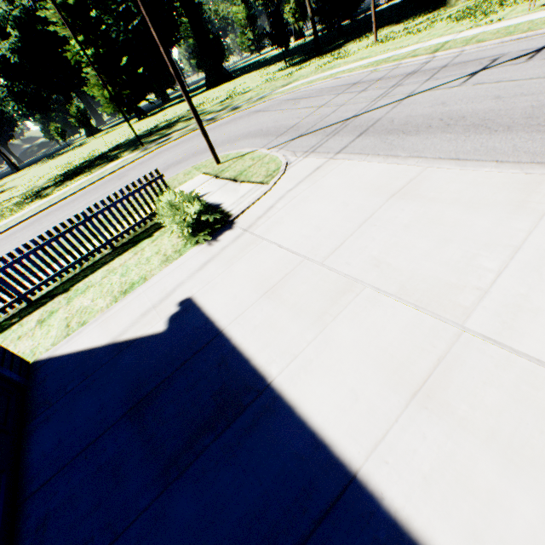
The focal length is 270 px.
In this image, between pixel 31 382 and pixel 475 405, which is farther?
pixel 31 382

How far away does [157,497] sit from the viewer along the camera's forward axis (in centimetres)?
279

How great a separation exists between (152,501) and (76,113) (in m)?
67.2

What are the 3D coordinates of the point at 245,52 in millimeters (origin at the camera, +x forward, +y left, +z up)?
(71875, 7075, 58062)

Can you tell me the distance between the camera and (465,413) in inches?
96.0

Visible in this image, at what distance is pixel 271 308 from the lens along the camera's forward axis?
165 inches

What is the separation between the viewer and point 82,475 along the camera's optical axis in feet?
10.6

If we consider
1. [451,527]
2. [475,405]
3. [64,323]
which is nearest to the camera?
[451,527]

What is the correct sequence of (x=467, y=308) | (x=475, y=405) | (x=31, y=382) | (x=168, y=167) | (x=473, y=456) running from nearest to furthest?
(x=473, y=456) → (x=475, y=405) → (x=467, y=308) → (x=31, y=382) → (x=168, y=167)

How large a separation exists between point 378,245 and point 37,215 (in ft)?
65.2

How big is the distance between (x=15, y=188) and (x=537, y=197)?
1822 inches

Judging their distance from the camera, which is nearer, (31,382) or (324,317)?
(324,317)

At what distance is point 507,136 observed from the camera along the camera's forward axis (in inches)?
212

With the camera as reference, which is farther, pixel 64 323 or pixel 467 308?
pixel 64 323

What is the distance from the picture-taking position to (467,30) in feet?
42.4

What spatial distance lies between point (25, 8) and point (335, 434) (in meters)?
79.1

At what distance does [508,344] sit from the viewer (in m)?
2.72

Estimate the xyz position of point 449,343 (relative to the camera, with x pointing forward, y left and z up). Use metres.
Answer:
(2.92, -1.90, -0.76)

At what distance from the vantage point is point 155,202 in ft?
25.8

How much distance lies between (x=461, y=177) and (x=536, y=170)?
990 mm

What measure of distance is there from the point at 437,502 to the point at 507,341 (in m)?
1.67

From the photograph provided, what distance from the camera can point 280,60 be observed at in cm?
4006

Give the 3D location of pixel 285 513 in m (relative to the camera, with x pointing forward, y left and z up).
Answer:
(2.36, -0.11, -2.08)
